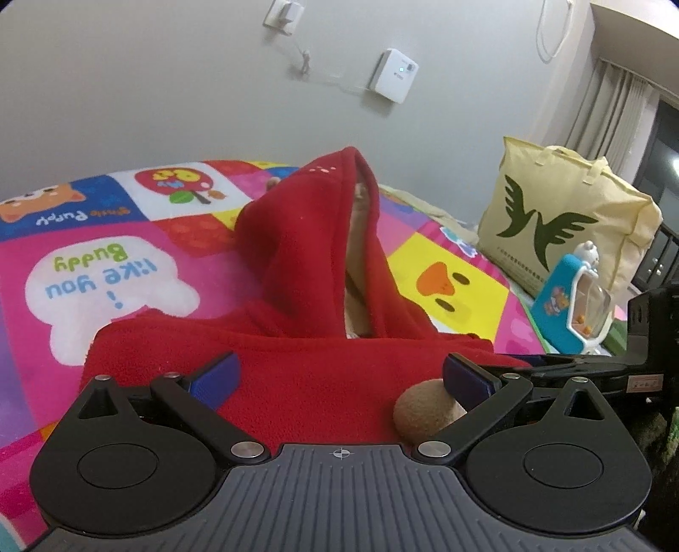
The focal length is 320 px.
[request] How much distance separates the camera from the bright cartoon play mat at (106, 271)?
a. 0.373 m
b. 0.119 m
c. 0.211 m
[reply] c
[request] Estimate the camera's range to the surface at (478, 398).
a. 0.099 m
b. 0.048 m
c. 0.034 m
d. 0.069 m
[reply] a
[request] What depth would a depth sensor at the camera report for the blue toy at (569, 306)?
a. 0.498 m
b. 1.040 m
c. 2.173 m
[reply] a
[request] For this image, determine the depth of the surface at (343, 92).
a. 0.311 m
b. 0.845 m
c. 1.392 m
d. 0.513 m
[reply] b
